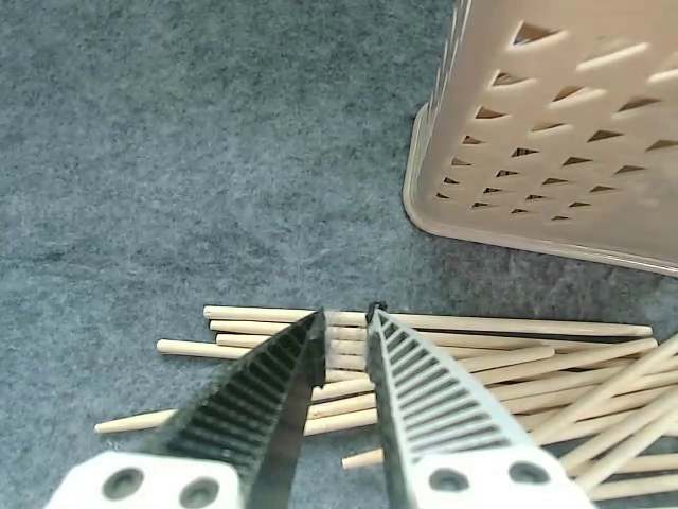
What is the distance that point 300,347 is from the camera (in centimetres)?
12.1

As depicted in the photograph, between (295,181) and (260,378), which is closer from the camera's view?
(260,378)

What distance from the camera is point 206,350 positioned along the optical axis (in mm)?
202

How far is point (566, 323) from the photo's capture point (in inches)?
8.12

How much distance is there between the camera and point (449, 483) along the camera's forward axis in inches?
2.95

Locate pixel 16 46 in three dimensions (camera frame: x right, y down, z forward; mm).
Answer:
(-173, -112, 256)

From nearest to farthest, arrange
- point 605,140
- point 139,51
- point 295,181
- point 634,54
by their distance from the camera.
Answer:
point 634,54, point 605,140, point 295,181, point 139,51

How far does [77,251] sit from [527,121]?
19.7 cm

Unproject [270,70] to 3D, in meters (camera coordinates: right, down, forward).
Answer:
(-0.035, -0.095, 0.250)

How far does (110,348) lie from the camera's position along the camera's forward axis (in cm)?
20.8

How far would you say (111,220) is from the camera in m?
0.23

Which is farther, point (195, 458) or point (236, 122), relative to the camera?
point (236, 122)

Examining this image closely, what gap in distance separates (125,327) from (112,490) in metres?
0.15

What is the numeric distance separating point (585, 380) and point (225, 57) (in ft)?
0.75

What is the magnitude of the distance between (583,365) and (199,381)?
161mm

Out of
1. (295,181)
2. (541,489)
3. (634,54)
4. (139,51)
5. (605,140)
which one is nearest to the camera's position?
(541,489)

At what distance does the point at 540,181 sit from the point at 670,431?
0.12 meters

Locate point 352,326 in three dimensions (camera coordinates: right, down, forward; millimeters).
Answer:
(6, 31, 206)

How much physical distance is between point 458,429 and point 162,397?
0.15 metres

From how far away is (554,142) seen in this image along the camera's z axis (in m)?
0.14

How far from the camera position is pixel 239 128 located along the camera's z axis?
0.24 m

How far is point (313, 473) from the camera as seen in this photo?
0.19 metres
